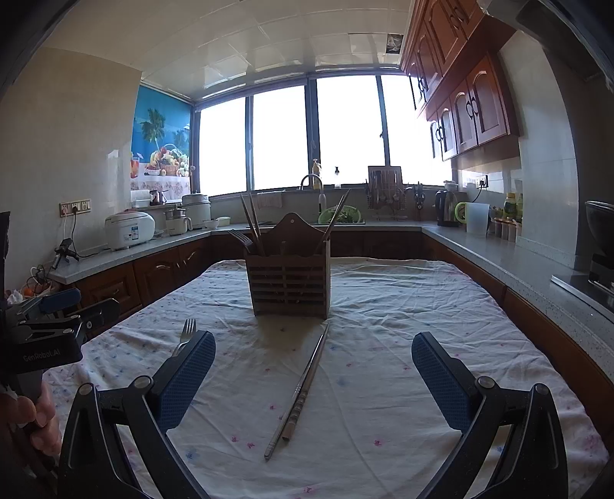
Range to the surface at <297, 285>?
I'd estimate 16.3 inches.
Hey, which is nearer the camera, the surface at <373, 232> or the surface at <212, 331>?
The surface at <212, 331>, it seems.
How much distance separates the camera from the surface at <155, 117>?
Its depth is about 60.3 inches.
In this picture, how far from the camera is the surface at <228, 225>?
75.1 inches or so.
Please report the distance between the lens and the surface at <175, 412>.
Roughly 2.5 inches from the viewpoint.
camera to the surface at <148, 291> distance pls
41.0 inches.
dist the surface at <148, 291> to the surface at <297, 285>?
About 41.9 inches.
